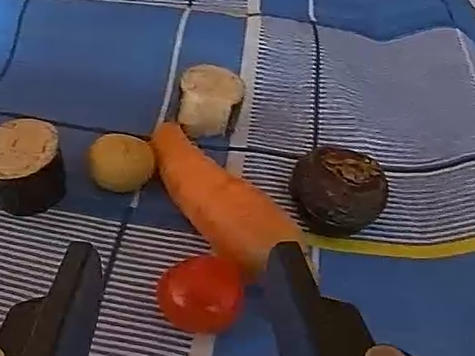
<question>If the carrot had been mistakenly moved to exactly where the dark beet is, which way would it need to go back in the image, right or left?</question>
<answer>left</answer>
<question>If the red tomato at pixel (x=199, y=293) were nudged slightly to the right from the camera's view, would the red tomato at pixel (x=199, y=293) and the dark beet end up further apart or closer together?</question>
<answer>closer together</answer>
